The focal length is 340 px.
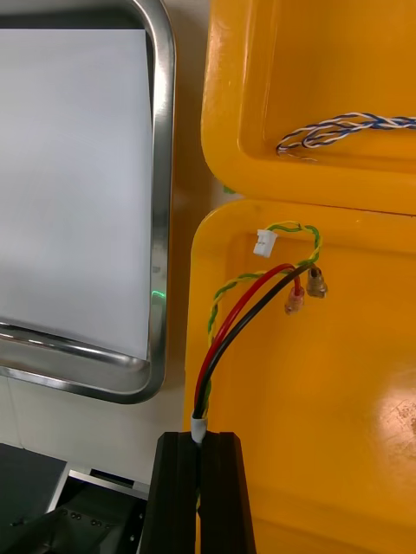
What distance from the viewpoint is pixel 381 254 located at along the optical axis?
0.200 meters

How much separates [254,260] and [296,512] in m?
0.226

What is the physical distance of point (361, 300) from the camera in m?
0.212

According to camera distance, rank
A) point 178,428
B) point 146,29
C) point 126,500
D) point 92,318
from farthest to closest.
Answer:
point 126,500 > point 178,428 > point 92,318 > point 146,29

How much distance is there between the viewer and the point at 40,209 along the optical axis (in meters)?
0.240

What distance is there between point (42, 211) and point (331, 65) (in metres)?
0.201

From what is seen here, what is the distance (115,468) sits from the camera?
0.329 meters

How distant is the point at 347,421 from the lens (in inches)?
9.62

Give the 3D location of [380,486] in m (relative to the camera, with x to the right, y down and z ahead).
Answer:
(0.137, 0.160, 0.257)

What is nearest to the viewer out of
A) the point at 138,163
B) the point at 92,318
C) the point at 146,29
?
the point at 146,29

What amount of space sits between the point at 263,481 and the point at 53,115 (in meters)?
0.316

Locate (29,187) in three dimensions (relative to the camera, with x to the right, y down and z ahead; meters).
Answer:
(-0.119, -0.062, 0.236)

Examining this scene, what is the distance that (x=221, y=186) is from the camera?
212mm

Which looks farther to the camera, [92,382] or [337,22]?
[92,382]

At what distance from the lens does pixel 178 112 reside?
0.664ft

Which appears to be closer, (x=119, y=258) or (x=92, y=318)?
(x=119, y=258)

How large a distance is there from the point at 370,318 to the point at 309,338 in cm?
4.0

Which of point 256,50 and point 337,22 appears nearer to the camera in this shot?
point 256,50

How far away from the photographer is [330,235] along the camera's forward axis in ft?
0.463

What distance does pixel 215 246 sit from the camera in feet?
0.505

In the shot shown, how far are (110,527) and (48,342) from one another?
404 millimetres

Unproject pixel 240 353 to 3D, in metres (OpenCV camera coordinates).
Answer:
(0.029, 0.055, 0.246)

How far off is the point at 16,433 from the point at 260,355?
27.3 cm
